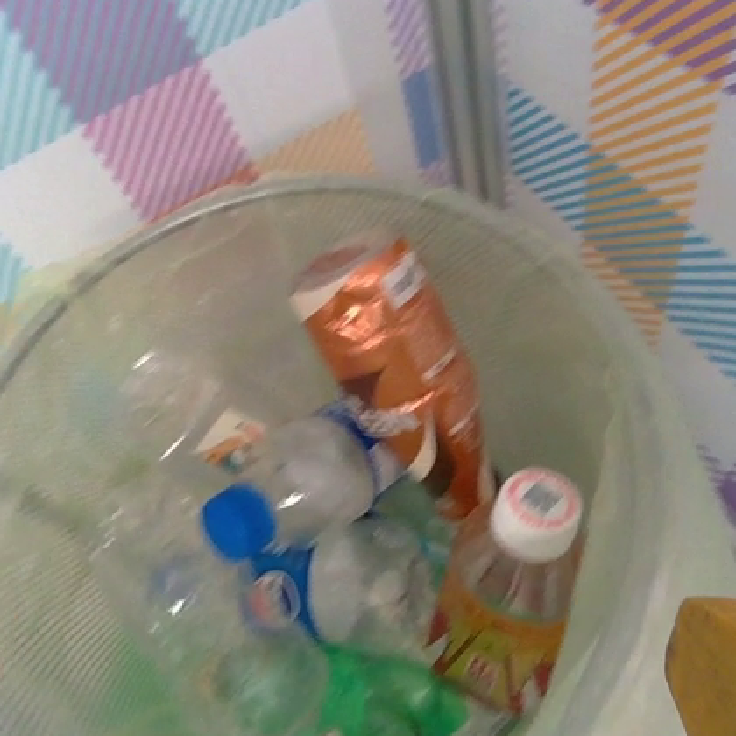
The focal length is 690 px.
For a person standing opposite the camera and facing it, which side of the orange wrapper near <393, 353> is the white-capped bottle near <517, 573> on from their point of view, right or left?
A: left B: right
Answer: A
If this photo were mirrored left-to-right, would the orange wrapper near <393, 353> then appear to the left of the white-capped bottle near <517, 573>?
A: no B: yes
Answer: A
